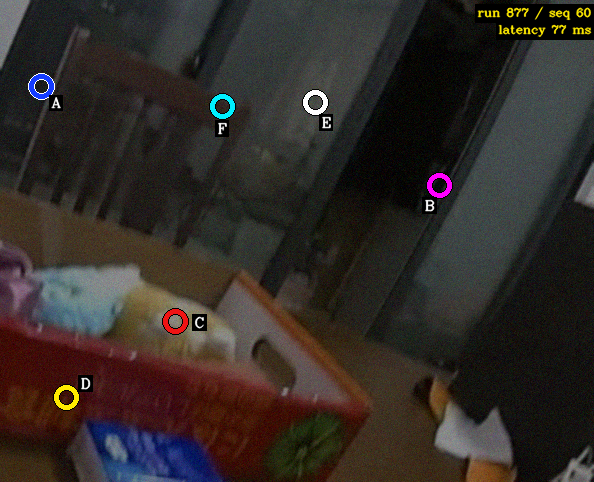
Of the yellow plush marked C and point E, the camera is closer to the yellow plush marked C.
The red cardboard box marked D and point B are 2.53 m apart.
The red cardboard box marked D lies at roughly 0.33 m from the camera.
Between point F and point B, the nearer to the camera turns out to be point F.
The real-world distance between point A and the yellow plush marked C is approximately 1.76 m.
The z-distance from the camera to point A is 1.99 m.
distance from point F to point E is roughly 1.05 m
